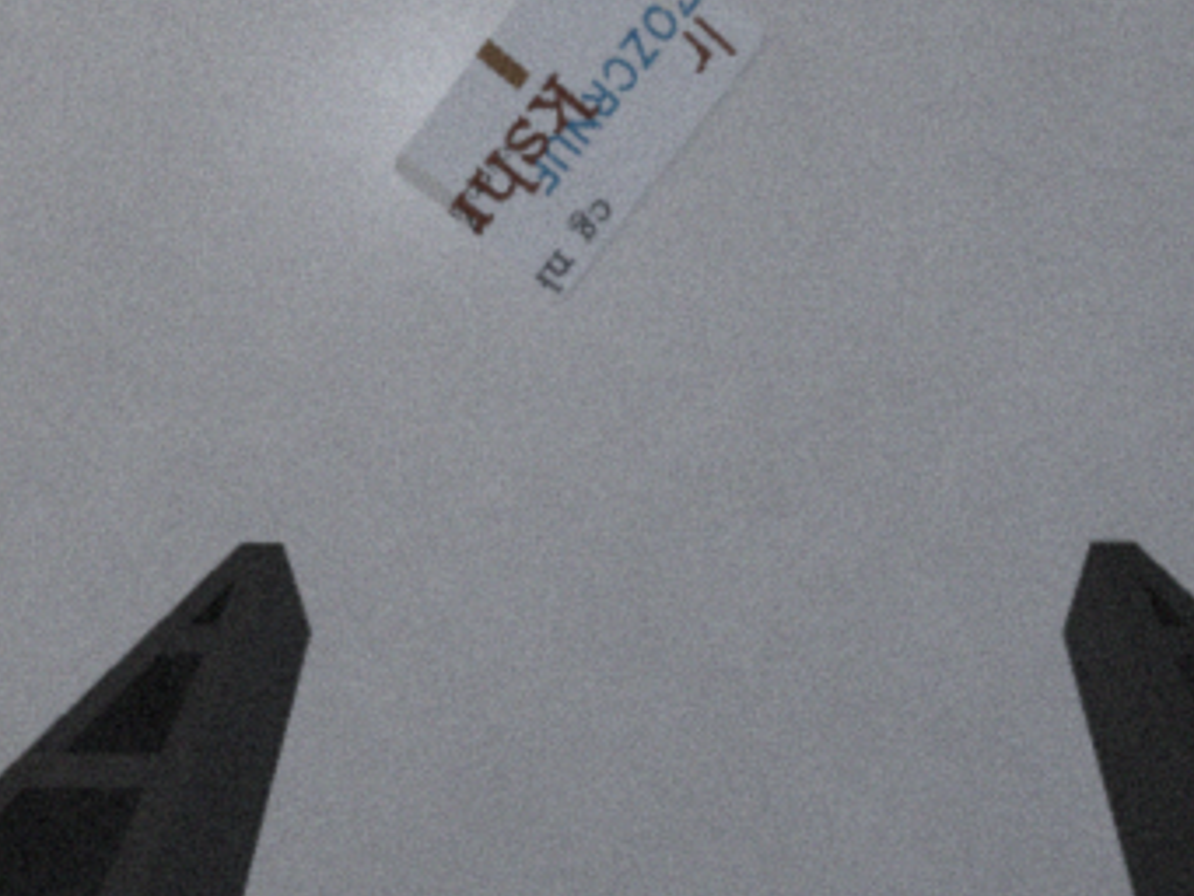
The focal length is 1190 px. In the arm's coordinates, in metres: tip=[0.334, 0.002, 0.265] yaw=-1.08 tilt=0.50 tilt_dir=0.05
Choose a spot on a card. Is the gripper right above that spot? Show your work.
Card: at (579, 96)
Where the gripper would land: (514, 299)
Offset right in the image ~ 0.018 m
Offset up in the image ~ 0.051 m
Image right, in the arm's axes = (cos(yaw), sin(yaw)) = (cos(-1.08), sin(-1.08)) = (0.471, -0.882)
Image up, in the arm's axes = (-sin(yaw), cos(yaw)) = (0.882, 0.471)
Move = offset right * image right + offset up * image up = 0.018 * (0.471, -0.882) + 0.051 * (0.882, 0.471) = (0.053, 0.008) m
Target = tip + move = (0.334, 0.002) + (0.053, 0.008) = (0.387, 0.010) m
Distance to move = sqrt(0.053**2 + 0.008**2) = 0.054 m
Lined up (within 0.02 m)? 0.054 >= 0.02, so no
